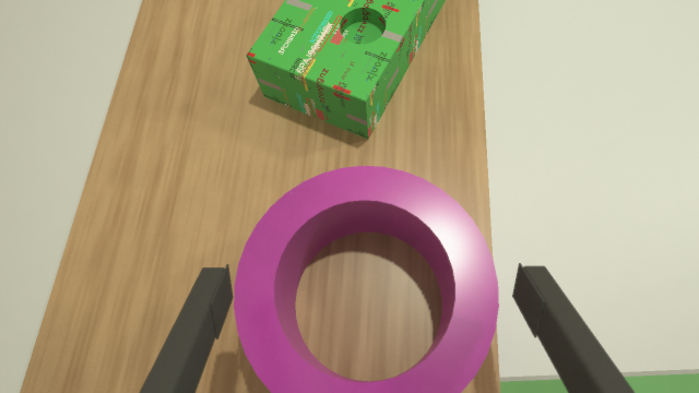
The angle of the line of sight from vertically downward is 22 deg.
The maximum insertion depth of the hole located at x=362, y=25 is 11 mm.
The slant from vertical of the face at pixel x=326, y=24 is 90 deg.
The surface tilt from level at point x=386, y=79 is 89 deg.
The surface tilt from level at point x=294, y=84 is 90 deg.
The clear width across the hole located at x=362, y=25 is 26 mm.
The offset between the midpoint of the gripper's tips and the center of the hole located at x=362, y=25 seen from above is 149 mm.
